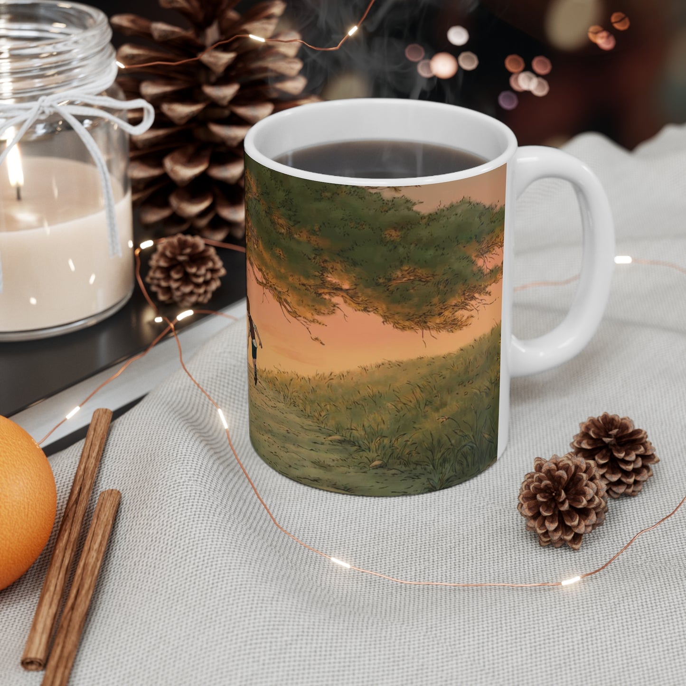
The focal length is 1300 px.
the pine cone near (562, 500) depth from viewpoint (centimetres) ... 39
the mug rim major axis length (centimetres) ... 8
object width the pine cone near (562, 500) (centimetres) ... 3
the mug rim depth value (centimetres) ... 37
